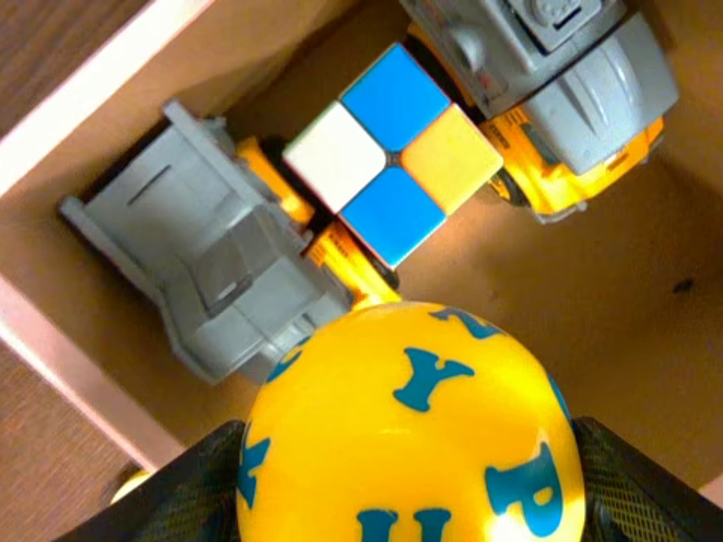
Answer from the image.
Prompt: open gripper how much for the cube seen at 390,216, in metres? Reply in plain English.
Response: Side to side, the width of the cube seen at 390,216 is about 0.025 m.

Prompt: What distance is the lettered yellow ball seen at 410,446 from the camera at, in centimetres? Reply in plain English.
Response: The z-distance from the camera to the lettered yellow ball seen at 410,446 is 7.3 cm.

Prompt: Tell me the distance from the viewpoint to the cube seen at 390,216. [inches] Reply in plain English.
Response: The z-distance from the camera to the cube seen at 390,216 is 6.3 in.

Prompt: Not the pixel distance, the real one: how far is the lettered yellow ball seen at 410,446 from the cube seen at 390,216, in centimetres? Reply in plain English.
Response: The 3D distance between the lettered yellow ball seen at 410,446 and the cube seen at 390,216 comes to 9.7 cm.

